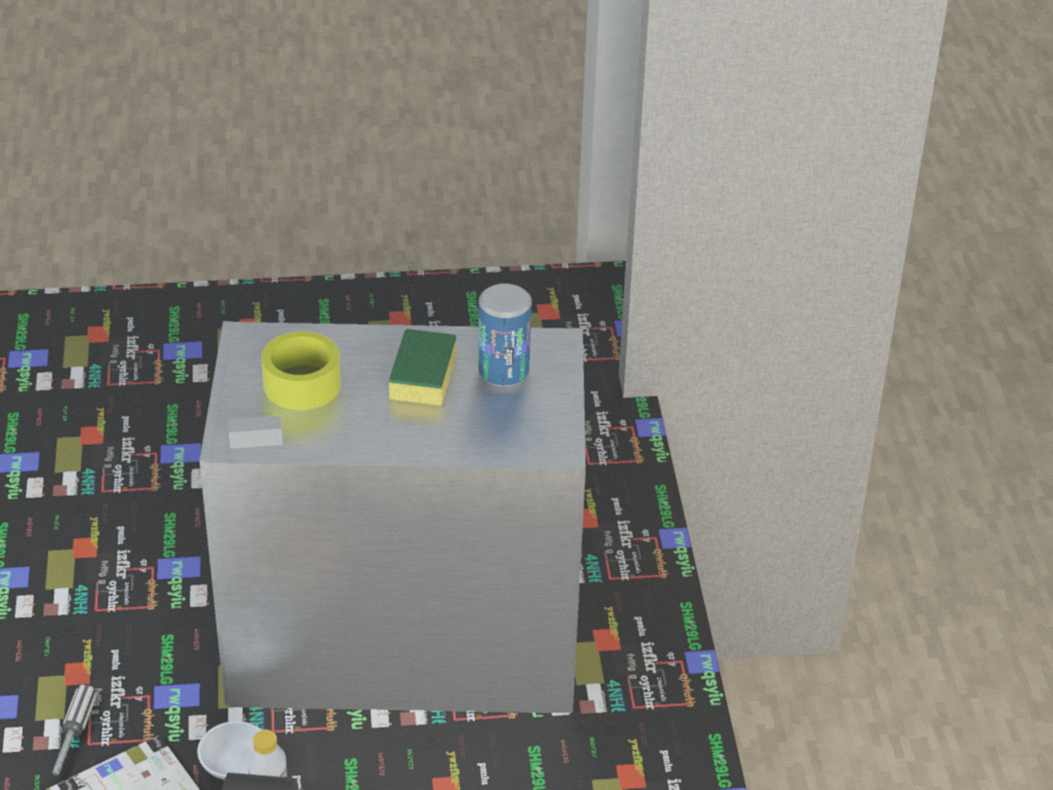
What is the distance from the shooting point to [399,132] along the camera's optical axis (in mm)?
5215

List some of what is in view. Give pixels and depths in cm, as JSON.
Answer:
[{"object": "bowl", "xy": [227, 748], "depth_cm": 298.6}]

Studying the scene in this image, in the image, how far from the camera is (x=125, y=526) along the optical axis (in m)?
3.31

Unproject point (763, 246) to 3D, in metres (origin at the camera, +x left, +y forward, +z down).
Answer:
(-0.359, 3.374, -0.225)

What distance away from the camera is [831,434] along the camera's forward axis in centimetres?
364.8

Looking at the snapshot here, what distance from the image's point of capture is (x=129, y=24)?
5.54 metres

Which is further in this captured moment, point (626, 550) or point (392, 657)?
point (626, 550)

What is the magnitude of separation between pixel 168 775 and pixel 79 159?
2464 mm

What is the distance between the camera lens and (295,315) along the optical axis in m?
3.68

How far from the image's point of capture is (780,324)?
348.0 centimetres

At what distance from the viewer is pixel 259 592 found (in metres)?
2.90

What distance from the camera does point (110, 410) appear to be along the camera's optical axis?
11.475ft

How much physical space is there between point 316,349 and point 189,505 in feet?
1.88

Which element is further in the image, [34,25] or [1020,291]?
[34,25]

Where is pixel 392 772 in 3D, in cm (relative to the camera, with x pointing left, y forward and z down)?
(17.8, 296.7, 50.1)

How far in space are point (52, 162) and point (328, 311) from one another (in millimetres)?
1637

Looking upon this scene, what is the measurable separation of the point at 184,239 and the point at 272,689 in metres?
2.05
